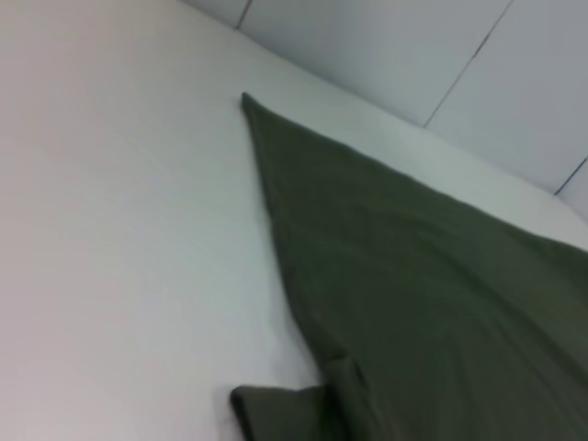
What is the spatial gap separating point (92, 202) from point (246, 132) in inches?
9.86

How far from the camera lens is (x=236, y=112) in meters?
0.579

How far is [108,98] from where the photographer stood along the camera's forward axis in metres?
0.445

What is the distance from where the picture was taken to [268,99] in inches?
26.74

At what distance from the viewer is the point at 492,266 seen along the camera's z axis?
23.18 inches

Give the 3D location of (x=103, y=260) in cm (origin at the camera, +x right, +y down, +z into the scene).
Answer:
(-9.2, 1.8, 28.2)

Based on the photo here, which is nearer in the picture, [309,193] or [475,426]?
[475,426]

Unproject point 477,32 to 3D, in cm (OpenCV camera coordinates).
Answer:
(32.4, -32.8, 96.7)

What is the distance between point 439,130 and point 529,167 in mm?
239

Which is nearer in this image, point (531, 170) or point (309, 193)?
point (309, 193)

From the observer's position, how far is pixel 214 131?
0.504 metres

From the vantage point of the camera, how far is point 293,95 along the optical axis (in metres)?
0.756

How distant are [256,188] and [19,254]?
22.0 cm

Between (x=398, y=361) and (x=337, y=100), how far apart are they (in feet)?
1.954

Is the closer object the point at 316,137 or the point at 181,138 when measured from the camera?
the point at 181,138

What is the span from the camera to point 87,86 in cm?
44.3

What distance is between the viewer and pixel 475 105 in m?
1.047

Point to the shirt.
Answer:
[412,302]
